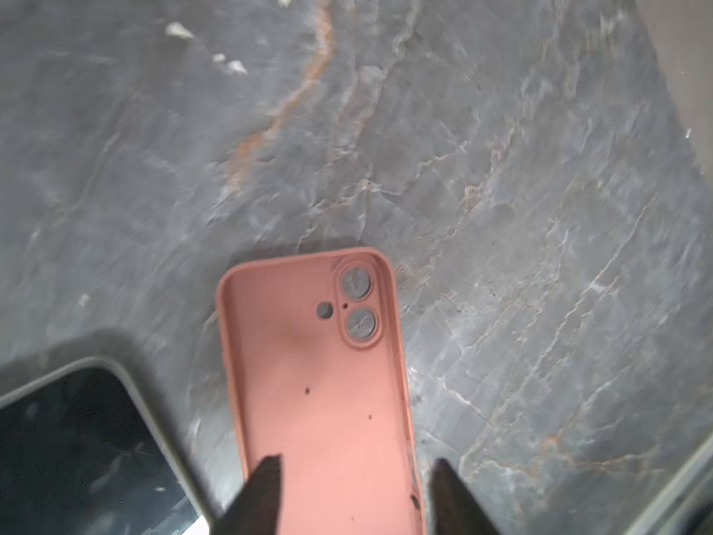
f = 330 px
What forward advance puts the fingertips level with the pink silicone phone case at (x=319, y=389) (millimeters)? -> 52 millimeters
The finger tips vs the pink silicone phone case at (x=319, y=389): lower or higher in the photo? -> lower
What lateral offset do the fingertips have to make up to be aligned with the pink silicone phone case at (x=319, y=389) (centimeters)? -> left 1.5 centimeters
